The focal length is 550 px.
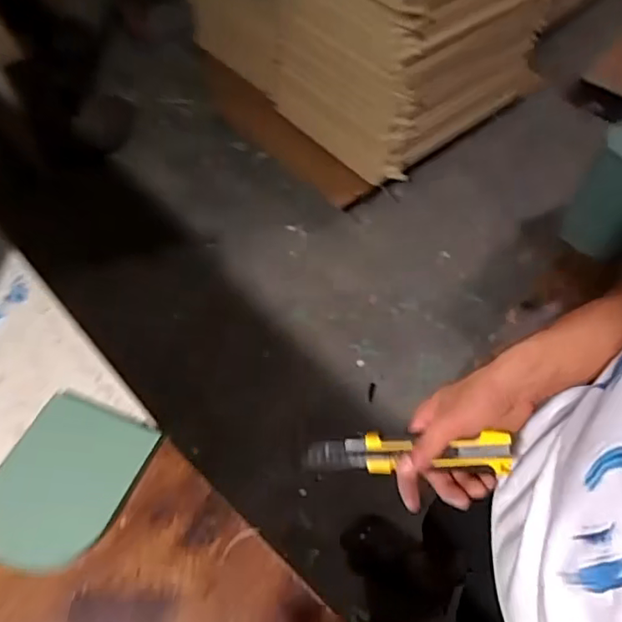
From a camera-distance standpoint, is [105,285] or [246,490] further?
[105,285]

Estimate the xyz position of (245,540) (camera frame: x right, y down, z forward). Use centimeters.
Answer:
(-6.9, 24.4, 61.1)

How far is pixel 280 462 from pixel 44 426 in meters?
0.902

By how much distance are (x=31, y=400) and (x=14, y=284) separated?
18.8cm

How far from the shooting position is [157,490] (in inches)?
24.91

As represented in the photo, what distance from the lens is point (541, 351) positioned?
450mm

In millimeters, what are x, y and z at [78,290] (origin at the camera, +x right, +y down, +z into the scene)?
(-635, -60, 1561)

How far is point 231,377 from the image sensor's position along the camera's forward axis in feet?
5.305

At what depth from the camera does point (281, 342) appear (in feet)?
5.493

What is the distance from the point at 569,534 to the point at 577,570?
2.3 cm

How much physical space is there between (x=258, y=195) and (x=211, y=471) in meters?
0.999

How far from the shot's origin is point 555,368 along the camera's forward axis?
448mm

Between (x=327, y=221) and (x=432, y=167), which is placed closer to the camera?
(x=327, y=221)

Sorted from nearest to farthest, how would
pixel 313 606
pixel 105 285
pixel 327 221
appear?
pixel 313 606 → pixel 105 285 → pixel 327 221

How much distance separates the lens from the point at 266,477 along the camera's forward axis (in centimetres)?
146.2

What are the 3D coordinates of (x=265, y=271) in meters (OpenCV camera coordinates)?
(-0.148, -0.134, 1.828)

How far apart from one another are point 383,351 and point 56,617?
117.4cm

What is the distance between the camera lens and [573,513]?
0.320 metres

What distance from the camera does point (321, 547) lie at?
1.392m

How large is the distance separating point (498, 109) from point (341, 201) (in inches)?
36.28

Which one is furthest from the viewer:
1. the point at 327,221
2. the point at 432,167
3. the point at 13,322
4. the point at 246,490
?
the point at 432,167

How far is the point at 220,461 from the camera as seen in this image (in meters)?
1.464

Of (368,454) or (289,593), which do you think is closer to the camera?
(368,454)
